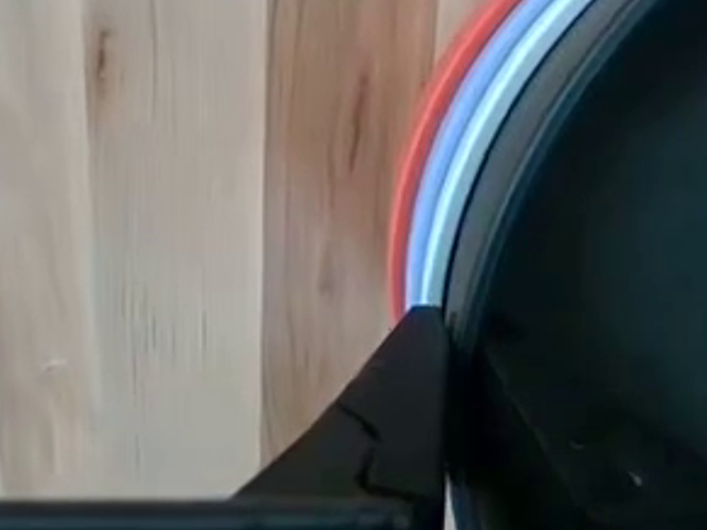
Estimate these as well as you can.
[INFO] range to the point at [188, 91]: 8 inches
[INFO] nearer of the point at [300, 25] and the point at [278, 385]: the point at [300, 25]
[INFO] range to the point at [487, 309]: 4 inches
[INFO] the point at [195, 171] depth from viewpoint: 8 inches
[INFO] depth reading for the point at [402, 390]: 3 inches
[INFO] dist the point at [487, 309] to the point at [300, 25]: 5 inches
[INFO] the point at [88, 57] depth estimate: 8 inches
